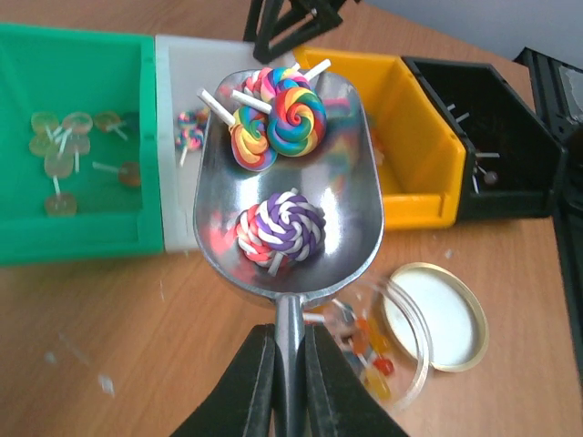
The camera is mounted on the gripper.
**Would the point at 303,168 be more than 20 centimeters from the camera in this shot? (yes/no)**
No

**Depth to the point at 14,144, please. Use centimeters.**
27.0 centimeters

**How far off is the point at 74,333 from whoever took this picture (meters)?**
0.226 meters

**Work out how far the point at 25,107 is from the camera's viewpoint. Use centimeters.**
29.2 centimeters

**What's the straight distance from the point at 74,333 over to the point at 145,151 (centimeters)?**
12.5 centimeters

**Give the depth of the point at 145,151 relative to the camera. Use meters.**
0.227 meters

